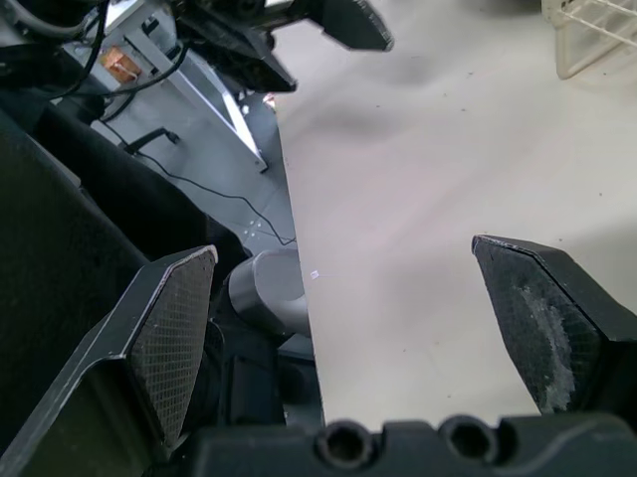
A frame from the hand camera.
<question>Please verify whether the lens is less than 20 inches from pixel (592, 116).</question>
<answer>yes</answer>
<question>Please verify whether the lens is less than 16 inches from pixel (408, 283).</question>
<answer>yes</answer>
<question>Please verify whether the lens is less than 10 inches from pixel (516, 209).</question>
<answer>yes</answer>
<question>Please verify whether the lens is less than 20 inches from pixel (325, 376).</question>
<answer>yes</answer>
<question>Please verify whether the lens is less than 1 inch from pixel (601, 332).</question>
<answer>no</answer>
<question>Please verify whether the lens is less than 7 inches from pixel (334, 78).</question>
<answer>no</answer>
